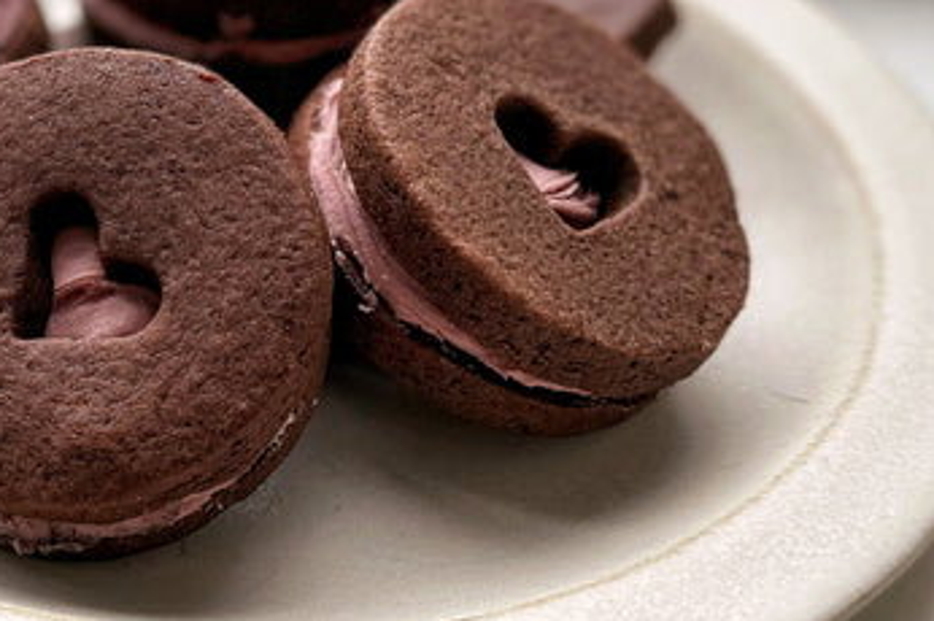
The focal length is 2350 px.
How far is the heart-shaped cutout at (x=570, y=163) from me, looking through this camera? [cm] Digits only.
29.3
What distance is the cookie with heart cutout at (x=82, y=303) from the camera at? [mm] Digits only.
275
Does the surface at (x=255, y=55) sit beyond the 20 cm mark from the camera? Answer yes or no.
yes
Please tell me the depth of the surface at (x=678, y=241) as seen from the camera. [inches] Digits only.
11.2
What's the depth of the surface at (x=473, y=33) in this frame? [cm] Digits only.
29.1
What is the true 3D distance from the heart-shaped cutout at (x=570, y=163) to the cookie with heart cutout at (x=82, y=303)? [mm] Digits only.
64
